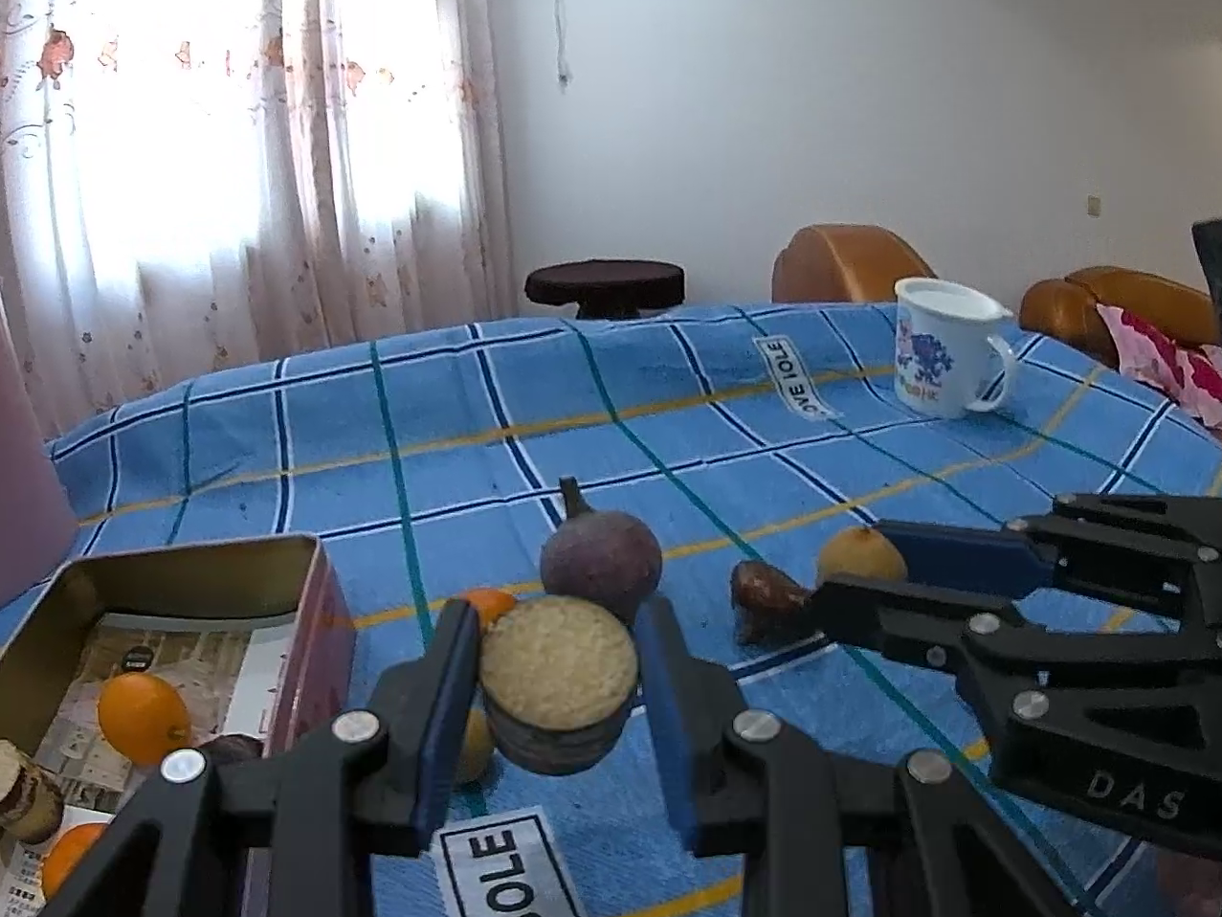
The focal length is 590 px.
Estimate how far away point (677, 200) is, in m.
2.315
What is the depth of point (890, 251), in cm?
126.1
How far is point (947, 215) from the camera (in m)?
1.982
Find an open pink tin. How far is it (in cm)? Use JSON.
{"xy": [191, 570], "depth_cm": 22.6}
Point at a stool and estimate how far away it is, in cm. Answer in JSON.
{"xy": [606, 284], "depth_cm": 200.8}
